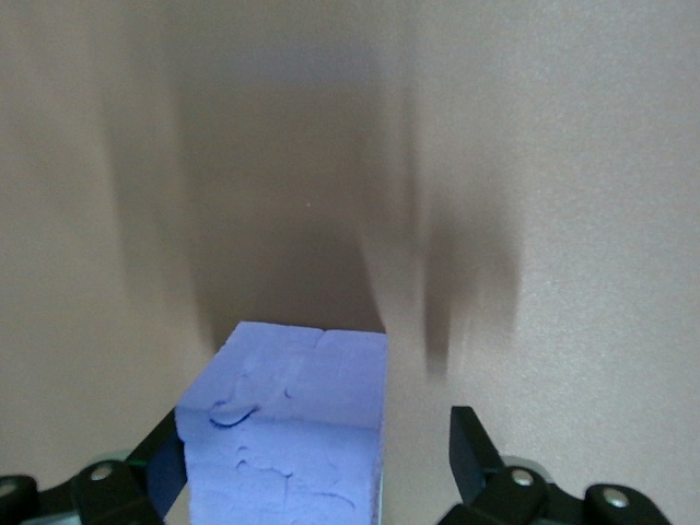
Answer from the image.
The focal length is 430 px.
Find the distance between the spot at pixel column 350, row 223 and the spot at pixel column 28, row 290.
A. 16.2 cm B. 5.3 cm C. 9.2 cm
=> A. 16.2 cm
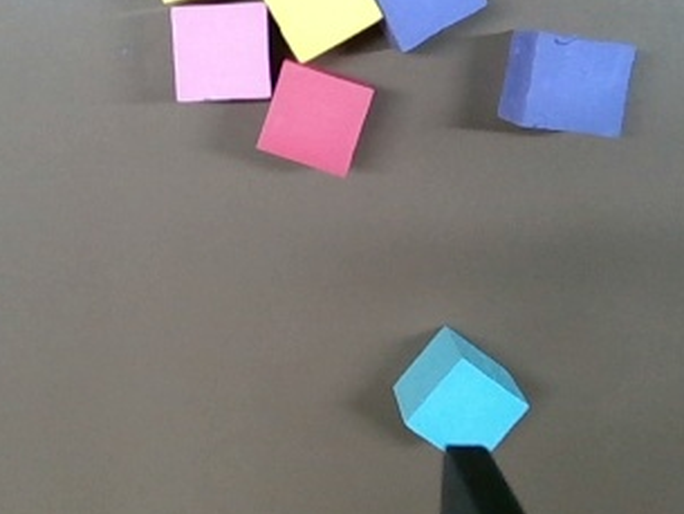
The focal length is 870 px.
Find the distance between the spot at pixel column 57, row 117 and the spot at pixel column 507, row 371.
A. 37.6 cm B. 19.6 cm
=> A. 37.6 cm
